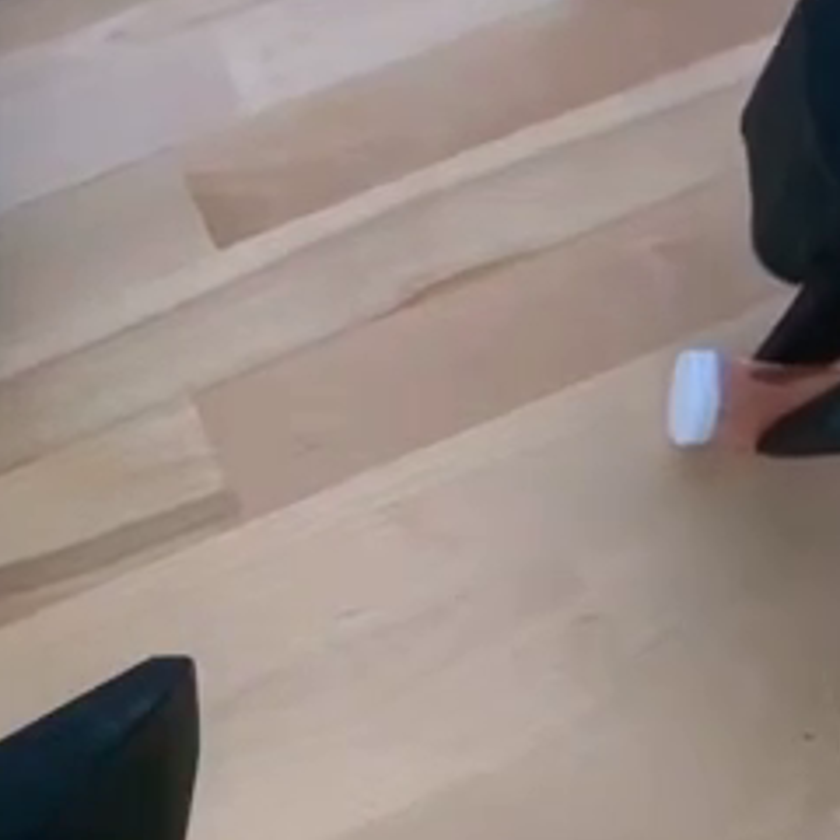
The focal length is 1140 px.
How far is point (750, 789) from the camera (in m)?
0.30
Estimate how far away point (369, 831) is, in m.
0.30
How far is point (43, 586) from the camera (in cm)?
33.3
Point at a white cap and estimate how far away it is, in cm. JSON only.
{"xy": [694, 397], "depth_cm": 34.2}
